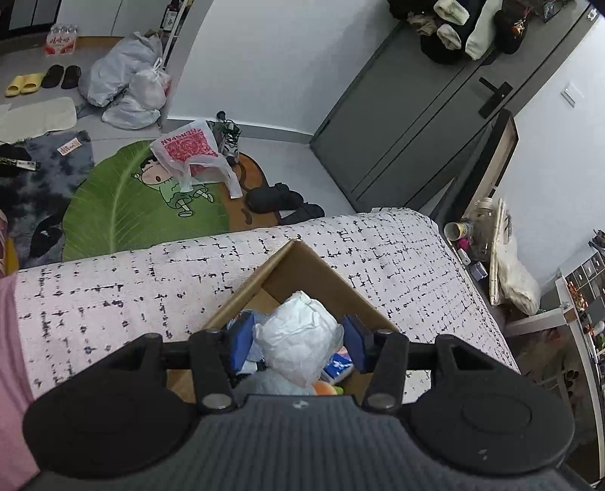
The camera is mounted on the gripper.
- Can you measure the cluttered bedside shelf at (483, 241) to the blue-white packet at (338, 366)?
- Around 31.2 inches.
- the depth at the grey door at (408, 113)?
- Around 45.6 inches.
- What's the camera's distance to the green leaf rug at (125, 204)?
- Around 30.3 inches.
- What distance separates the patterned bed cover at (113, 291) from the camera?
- Around 8.9 inches.
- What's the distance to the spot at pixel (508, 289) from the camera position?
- Around 28.1 inches.
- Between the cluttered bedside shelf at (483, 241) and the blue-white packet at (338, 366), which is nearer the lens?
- The blue-white packet.
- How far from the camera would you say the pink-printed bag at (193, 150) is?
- Around 36.8 inches.
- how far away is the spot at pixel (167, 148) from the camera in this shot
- Around 35.5 inches.
